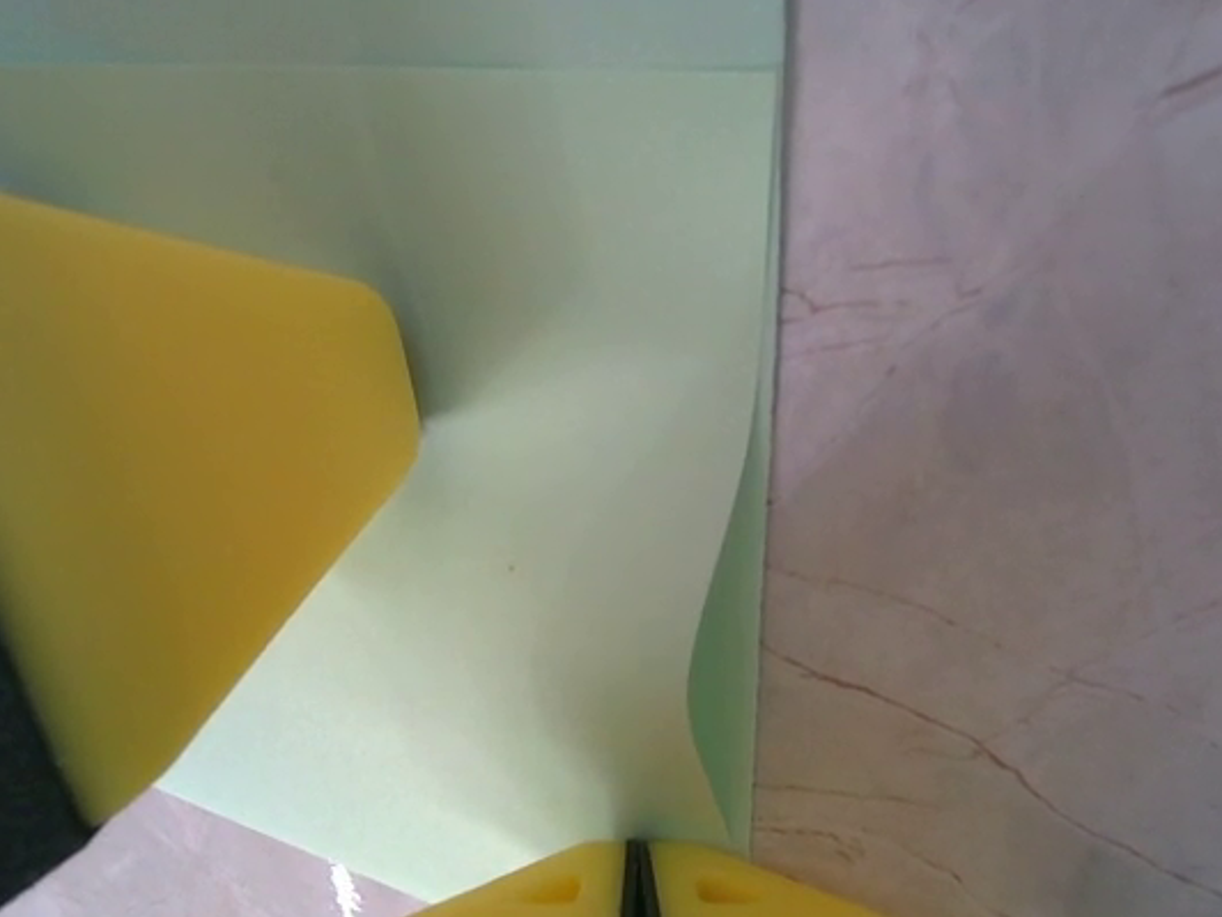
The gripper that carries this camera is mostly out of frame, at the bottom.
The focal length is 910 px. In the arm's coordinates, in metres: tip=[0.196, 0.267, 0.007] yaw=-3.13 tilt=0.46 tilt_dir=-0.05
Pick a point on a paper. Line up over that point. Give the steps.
Paper: pixel (467, 706)
Where the gripper would land: (646, 882)
Error right in the image ~ -0.021 m
Error up in the image ~ 0.016 m
Image right, in the arm's axes = (cos(yaw), sin(yaw)) = (cos(-3.13), sin(-3.13)) = (-1.000, -0.012)
Image up, in the arm's axes = (-sin(yaw), cos(yaw)) = (0.012, -1.000)
Move = error right * image right + error up * image up = -0.021 * (-1.000, -0.012) + 0.016 * (0.012, -1.000) = (0.021, -0.016) m
Goal = tip + move = (0.196, 0.267) + (0.021, -0.016) = (0.217, 0.251) m
Distance to move = sqrt(0.021**2 + (-0.016)**2) = 0.026 m
Already lined up (within 0.02 m)? 0.026 >= 0.02, so no
